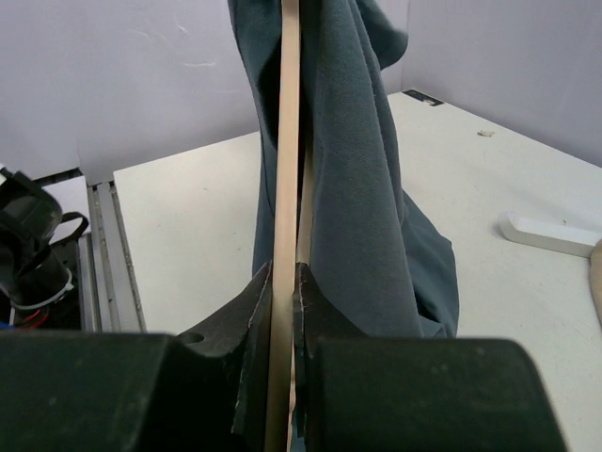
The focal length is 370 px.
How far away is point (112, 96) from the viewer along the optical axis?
2.097 ft

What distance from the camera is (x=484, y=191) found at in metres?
0.552

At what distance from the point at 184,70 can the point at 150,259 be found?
0.380 metres

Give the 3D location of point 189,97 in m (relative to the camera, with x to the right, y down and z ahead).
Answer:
(-0.214, -0.256, 0.702)

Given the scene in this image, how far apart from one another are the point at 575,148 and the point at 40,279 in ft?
2.646

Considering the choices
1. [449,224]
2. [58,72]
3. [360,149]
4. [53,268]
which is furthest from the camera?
[58,72]

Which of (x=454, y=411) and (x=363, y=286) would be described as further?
(x=363, y=286)

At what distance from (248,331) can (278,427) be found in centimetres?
3.9

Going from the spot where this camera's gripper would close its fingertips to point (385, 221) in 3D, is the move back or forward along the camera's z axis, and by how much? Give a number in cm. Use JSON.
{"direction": "forward", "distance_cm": 2.6}

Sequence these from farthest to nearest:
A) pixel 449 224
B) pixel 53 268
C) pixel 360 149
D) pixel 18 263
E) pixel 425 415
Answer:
pixel 449 224, pixel 53 268, pixel 18 263, pixel 360 149, pixel 425 415

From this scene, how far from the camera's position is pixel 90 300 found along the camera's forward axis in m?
0.439

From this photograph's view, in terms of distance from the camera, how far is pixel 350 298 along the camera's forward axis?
0.182 metres

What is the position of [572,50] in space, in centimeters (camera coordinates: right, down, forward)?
(42.5, -28.4, 57.2)

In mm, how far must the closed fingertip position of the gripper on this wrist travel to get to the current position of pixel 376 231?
52

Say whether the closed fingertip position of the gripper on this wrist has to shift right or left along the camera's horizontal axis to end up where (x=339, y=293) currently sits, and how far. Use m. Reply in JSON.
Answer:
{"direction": "right", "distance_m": 0.025}

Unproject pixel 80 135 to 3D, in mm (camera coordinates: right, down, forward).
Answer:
(-394, -172, 650)

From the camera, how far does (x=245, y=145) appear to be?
724 mm

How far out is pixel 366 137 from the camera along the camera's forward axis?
166 millimetres

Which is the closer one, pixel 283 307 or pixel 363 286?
pixel 283 307

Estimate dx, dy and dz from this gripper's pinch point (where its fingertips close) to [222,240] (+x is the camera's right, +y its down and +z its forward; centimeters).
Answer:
(-10.2, -0.4, 35.7)

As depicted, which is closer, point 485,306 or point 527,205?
point 485,306

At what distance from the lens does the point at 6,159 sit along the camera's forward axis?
0.618m

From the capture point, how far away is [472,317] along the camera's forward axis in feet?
1.256

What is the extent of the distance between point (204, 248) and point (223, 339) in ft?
1.433

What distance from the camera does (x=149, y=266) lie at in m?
0.478

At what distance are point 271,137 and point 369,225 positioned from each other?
61 millimetres

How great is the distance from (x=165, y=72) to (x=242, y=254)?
0.398 meters
